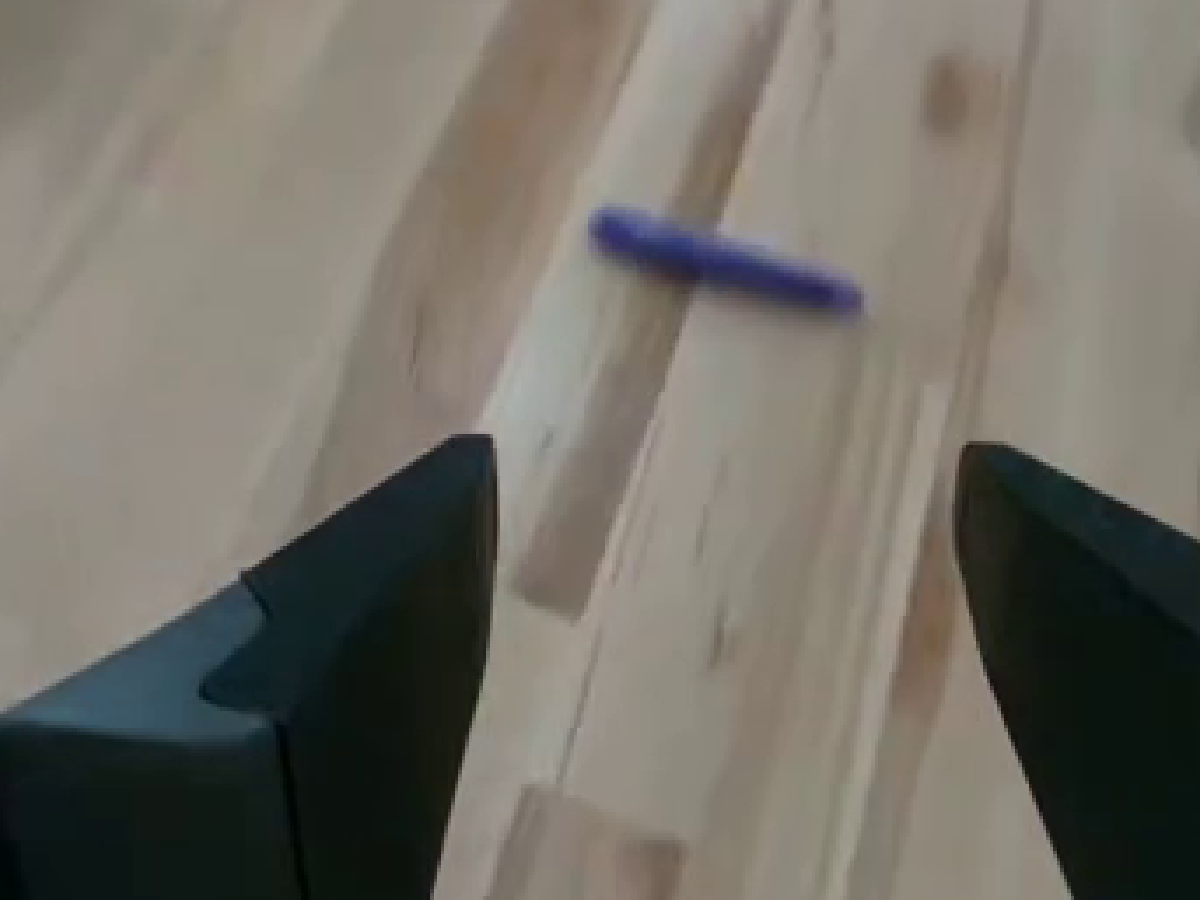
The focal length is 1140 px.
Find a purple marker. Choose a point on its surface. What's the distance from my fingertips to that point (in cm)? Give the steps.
Where the fingertips would meet: pixel (749, 502), depth ≈ 11.0 cm
Purple marker: pixel (631, 236), depth ≈ 33.6 cm
Ahead = object depth − fingertip depth = 33.6 − 11.0 = 22.6 cm
Right of the fingertips ≈ -1.4 cm
Down from the fingertips ≈ -3.9 cm
Total distance = √(ahead² + right² + down²) = √(22.6² + (-1.4)² + (-3.9)²) = 23.0 cm
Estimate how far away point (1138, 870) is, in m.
0.08
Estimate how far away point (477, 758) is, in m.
0.27
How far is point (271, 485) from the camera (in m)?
0.28
